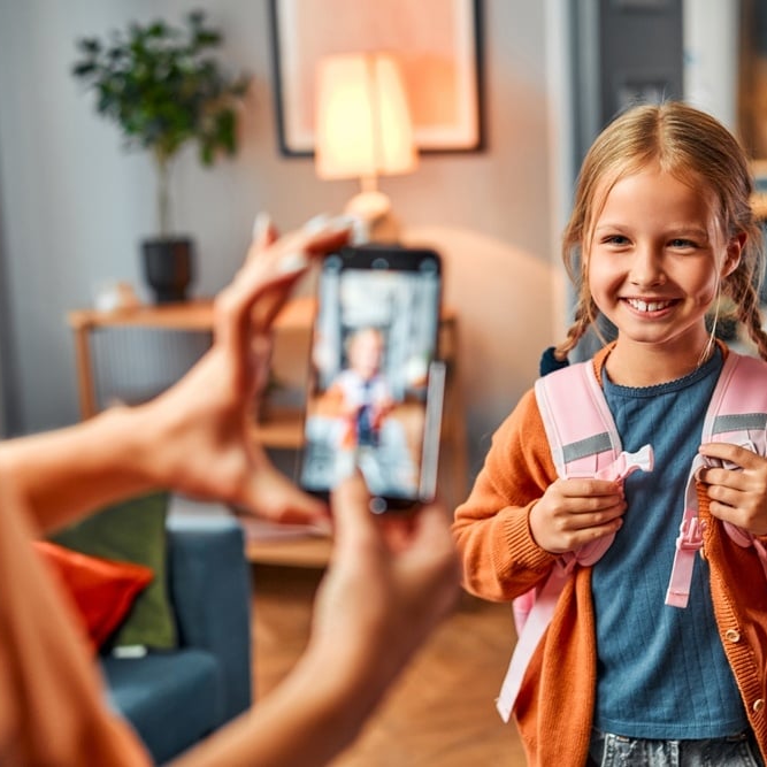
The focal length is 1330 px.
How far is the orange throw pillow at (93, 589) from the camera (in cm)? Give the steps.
Endpoints: (36, 541), (99, 652)
Physical size ~ 22.4 cm
Apparent size = sqrt((99 - 36)**2 + (652 - 541)**2) = 128 px
Depth = focal length * physical size / apparent size = 1330 * 22.4 / 128 = 232.7 cm
